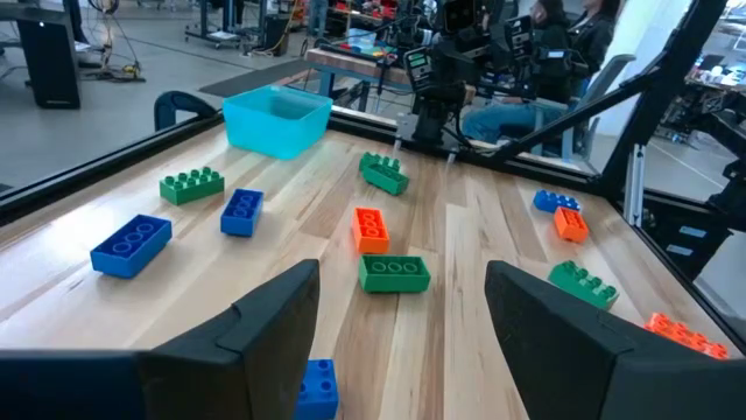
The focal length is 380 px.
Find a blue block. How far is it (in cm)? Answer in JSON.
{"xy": [125, 252], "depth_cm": 30.9}
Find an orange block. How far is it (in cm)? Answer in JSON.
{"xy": [368, 228], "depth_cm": 41.8}
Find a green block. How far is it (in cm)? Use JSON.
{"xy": [392, 273], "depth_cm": 35.9}
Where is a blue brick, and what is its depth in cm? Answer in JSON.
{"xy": [241, 211], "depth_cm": 39.7}
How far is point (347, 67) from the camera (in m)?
1.705
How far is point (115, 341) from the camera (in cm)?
26.4
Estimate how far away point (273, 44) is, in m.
5.188
